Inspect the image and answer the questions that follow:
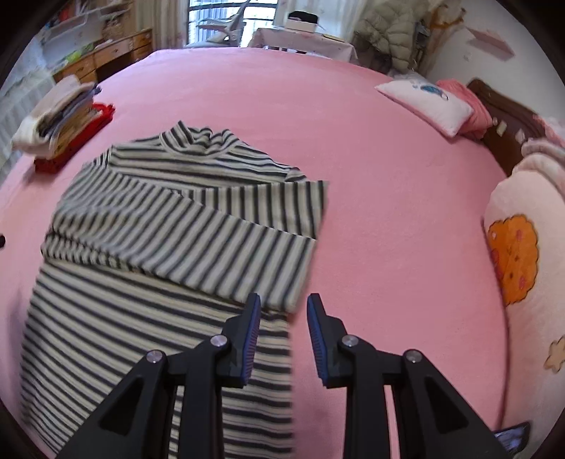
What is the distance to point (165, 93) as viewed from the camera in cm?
45.2

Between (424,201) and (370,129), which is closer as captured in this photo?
(424,201)

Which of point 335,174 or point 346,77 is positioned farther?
point 346,77

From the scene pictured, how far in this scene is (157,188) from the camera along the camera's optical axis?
0.280 meters

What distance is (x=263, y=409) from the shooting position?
17.4 centimetres

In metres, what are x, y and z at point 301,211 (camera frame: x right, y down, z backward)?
(0.026, -0.043, -0.296)

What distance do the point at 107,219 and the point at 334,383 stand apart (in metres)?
0.342

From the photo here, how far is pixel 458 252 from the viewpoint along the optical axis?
339 mm

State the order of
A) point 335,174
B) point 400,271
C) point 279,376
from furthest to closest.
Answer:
point 335,174, point 400,271, point 279,376

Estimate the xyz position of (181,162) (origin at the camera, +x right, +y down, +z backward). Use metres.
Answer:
(-0.165, -0.130, -0.308)

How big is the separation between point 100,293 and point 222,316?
6.55 inches

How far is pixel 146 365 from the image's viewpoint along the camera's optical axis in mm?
55

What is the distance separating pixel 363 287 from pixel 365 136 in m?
0.389

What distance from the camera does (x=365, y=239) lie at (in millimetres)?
306

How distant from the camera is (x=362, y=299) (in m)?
0.259

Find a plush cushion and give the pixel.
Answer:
[519,254]

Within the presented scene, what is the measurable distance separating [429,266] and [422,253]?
1.03 inches

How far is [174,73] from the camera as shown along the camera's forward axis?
1.777 ft
